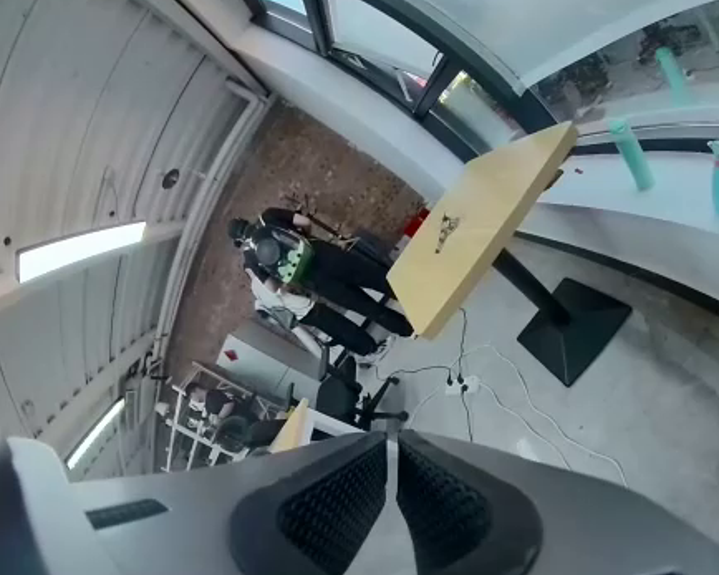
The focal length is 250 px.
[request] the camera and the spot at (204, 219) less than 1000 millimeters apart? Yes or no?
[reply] no
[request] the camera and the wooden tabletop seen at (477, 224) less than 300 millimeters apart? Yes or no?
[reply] no
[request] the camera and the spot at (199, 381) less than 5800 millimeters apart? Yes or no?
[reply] yes
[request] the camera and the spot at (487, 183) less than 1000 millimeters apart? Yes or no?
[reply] yes
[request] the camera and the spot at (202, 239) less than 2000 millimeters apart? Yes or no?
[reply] no
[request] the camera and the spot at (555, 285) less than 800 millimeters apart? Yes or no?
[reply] no
